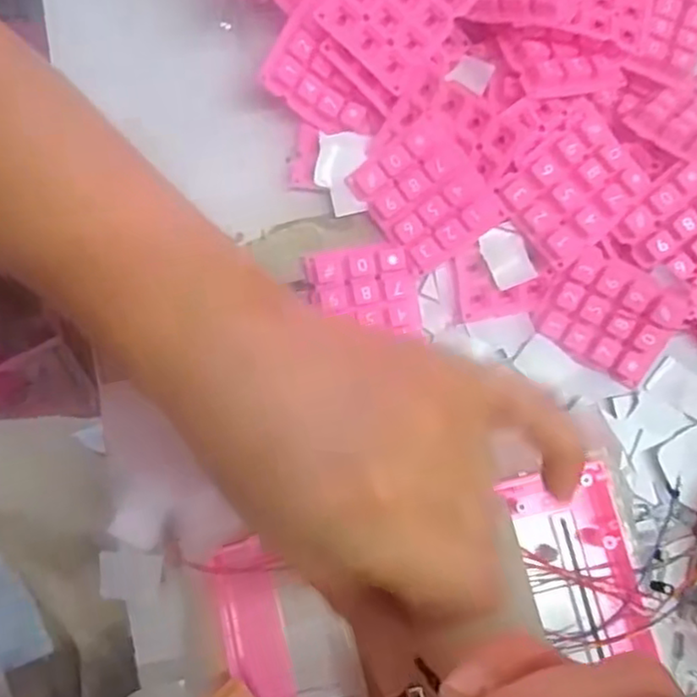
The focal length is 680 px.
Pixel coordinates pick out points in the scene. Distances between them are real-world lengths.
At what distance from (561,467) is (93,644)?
0.893ft

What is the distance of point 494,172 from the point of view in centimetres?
30.4

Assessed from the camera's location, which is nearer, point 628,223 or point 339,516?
point 339,516

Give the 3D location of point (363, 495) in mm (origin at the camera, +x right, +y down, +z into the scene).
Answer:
(4, 36, 164)

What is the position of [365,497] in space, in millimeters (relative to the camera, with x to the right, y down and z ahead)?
(4, 36, 164)

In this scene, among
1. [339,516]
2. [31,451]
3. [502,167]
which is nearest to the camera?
[339,516]

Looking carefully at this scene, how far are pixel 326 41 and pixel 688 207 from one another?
18.2 centimetres

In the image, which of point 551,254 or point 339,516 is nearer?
point 339,516

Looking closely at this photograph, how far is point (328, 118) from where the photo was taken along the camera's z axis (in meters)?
0.323

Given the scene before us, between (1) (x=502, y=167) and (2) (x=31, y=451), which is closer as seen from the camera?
(1) (x=502, y=167)

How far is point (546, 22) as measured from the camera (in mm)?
295

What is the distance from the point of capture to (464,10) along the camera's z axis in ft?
1.009

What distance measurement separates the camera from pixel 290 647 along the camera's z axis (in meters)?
0.273

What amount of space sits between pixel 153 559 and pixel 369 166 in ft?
0.675

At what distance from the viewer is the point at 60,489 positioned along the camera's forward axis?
38.5 cm

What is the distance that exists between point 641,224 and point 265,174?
0.180 m

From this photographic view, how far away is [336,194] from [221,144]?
0.225 ft

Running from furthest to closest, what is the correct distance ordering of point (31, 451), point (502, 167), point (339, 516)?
point (31, 451) > point (502, 167) > point (339, 516)

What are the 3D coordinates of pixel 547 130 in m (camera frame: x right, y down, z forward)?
(0.091, -0.100, 0.309)

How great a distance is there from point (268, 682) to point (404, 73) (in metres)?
0.270

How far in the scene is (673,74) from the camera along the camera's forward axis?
32.2 cm

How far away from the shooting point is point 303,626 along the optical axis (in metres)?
0.275

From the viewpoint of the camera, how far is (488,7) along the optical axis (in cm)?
30.8
